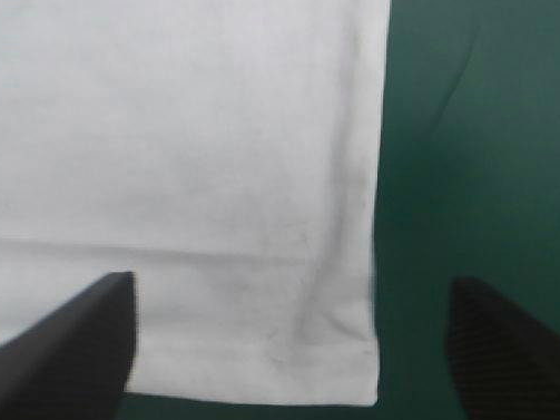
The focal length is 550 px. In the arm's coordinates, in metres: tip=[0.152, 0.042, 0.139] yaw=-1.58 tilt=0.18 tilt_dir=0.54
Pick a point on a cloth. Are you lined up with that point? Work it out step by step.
Cloth: pixel (157, 97)
Spot straight below the gripper: (308, 221)
Offset right in the picture ≈ -0.051 m
Offset up in the picture ≈ 0.042 m
Picture right, in the arm's axes = (cos(yaw), sin(yaw)) = (cos(-1.58), sin(-1.58)) = (-0.009, -1.000)
Picture up, in the arm's axes = (-sin(yaw), cos(yaw)) = (1.000, -0.009)
Move = offset right * picture right + offset up * picture up = -0.051 * (-0.009, -1.000) + 0.042 * (1.000, -0.009) = (0.042, 0.051) m
Goal = tip + move = (0.152, 0.042) + (0.042, 0.051) = (0.194, 0.093) m
Distance to move = sqrt(0.042^2 + 0.051^2) = 0.066 m
Lined up (within 0.02 m)? 0.066 >= 0.02, so no
